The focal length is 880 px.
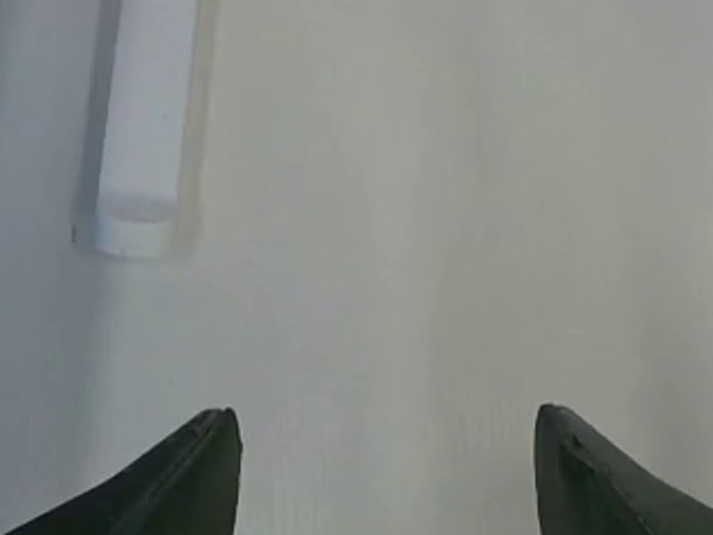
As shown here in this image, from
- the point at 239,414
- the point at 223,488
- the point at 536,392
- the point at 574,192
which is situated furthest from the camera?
the point at 574,192

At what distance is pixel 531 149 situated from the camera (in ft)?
1.278

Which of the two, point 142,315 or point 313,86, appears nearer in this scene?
point 142,315

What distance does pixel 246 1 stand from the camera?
1.237ft

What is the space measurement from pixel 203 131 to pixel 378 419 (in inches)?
5.35

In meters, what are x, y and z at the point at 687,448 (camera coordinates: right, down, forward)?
(0.144, 0.079, 0.374)

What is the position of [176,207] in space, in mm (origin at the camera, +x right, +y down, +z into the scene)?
(-67, -22, 331)

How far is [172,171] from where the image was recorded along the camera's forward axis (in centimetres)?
33.5

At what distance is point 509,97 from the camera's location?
393 millimetres

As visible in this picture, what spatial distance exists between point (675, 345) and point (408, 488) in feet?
0.450

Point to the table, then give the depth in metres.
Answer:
(637, 205), 0.394 metres

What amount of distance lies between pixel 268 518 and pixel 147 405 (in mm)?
63

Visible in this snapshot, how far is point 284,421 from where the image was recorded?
342mm

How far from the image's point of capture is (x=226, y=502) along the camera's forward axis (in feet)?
0.447

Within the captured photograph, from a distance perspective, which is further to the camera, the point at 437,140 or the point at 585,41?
the point at 585,41

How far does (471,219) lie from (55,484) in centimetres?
19.7

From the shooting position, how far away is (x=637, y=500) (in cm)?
9.8

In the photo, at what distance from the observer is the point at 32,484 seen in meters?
0.318
